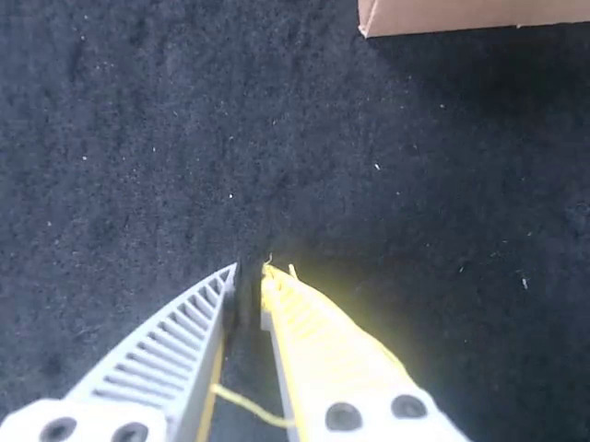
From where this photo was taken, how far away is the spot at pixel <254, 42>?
The range from the camera to the spot at pixel <254, 42> is 154 mm.
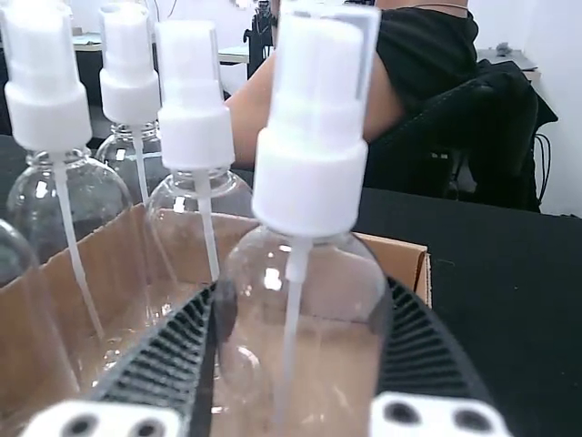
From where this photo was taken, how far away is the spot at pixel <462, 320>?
The range from the camera to the spot at pixel <462, 320> is 221 mm.
